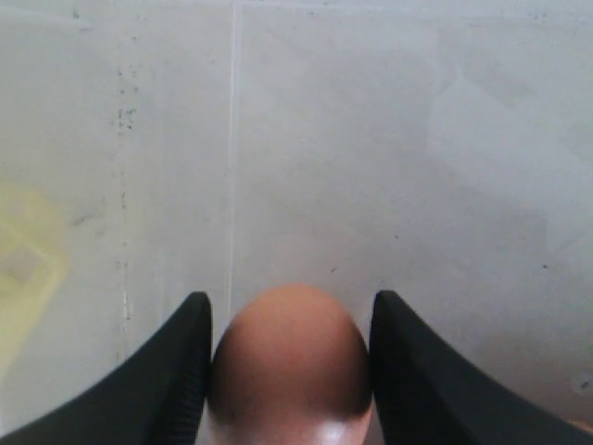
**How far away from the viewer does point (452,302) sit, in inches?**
Estimated at 5.7 inches.

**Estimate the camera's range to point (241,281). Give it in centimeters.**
Maybe 15.6 centimeters.

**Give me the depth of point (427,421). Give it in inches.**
I'd estimate 3.0 inches.

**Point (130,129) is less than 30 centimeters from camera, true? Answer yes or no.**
yes

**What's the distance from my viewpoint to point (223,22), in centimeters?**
About 13.9 centimeters from the camera.

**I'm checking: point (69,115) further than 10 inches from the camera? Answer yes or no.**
no

